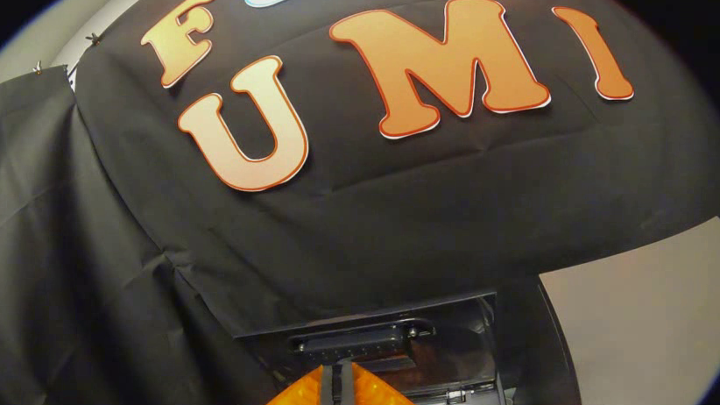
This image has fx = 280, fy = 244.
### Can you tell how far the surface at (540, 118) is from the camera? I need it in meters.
0.476m

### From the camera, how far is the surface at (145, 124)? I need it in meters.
0.610m

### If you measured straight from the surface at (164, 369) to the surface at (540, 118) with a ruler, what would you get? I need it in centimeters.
122.0cm

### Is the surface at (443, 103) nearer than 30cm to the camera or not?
no

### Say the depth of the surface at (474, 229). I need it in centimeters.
61.0cm

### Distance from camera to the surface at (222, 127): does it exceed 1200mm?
no

